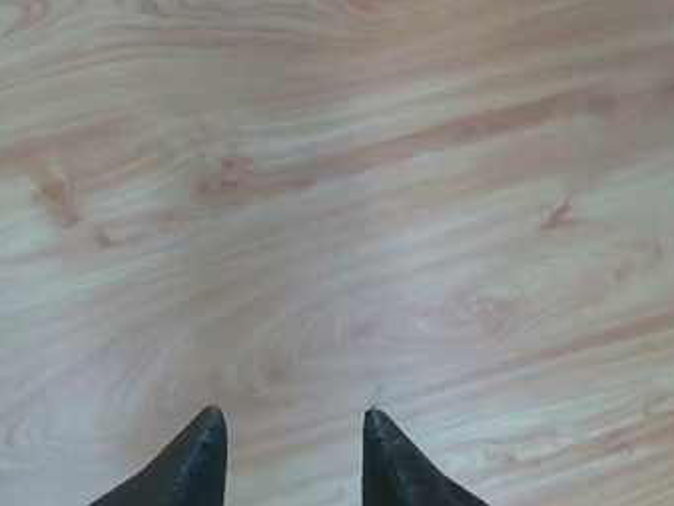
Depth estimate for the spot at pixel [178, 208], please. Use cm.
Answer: 41.7 cm.
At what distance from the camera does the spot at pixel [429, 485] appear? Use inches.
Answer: 4.0 in.
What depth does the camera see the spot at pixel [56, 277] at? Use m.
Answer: 0.400 m.
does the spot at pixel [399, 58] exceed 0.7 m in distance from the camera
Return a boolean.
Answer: False
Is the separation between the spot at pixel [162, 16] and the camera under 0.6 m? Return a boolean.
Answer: True
